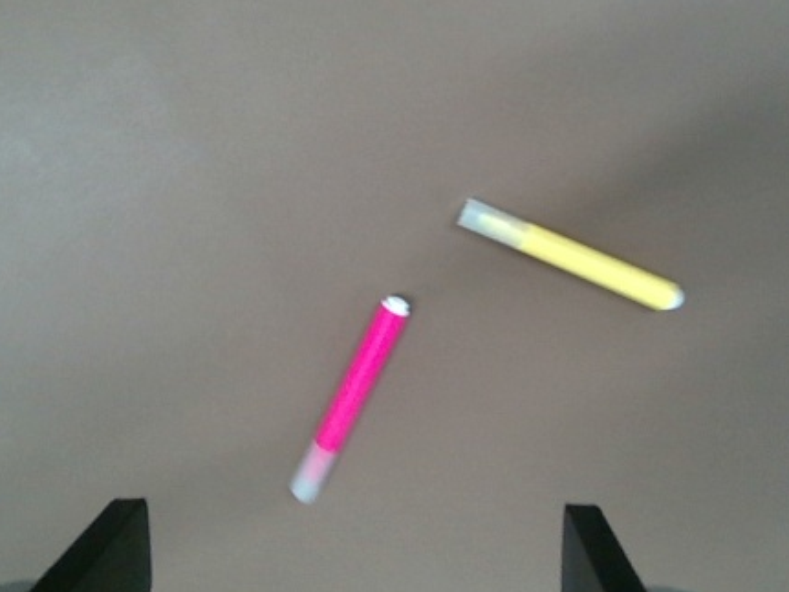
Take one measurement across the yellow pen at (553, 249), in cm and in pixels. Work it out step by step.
Actual size ≈ 13.7 cm
Edge pixels: (461, 210), (681, 303)
Size in pixels = √((681 − 461)² + (303 − 210)²) = 239 px
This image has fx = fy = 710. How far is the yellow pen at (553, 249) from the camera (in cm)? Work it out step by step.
Depth = focal length × actual size / size in pixels = 710 × 13.7 / 239 = 40.7 cm
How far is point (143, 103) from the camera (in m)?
0.366
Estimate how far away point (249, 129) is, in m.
0.372
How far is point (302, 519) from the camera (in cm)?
43.3
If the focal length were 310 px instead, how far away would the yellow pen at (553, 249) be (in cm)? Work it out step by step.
Depth = focal length × actual size / size in pixels = 310 × 13.7 / 239 = 17.8 cm
